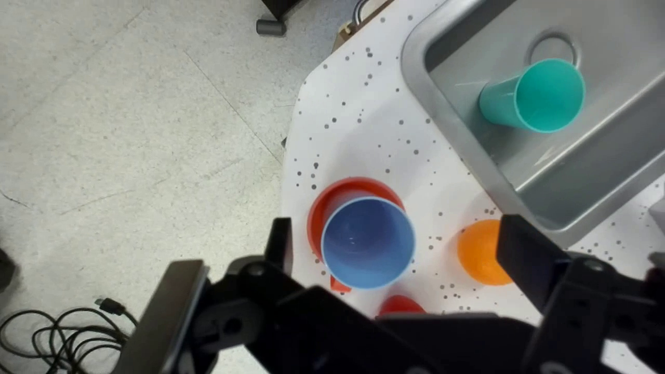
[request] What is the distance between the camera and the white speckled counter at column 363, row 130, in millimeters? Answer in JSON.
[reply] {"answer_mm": 257}
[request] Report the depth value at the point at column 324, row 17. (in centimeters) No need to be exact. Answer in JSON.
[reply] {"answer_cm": 76}
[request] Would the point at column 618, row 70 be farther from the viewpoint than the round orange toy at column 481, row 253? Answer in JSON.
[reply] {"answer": true}
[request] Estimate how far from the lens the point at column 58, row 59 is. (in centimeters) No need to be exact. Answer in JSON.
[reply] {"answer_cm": 75}
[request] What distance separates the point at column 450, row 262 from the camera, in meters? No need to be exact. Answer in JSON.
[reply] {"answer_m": 0.27}
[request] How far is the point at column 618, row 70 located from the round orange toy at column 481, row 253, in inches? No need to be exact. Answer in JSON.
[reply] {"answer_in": 8}
